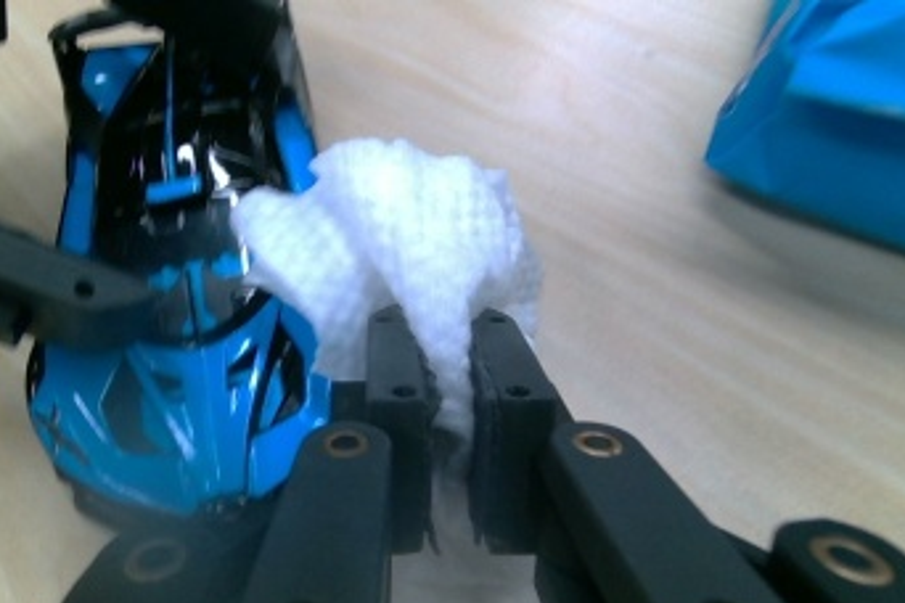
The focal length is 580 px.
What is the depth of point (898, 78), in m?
0.11
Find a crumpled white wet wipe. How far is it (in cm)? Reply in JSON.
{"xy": [408, 244], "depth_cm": 8.7}
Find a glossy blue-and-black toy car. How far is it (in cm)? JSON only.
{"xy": [175, 284], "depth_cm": 11.5}
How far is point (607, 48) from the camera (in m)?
0.19
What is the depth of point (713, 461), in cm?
11.4
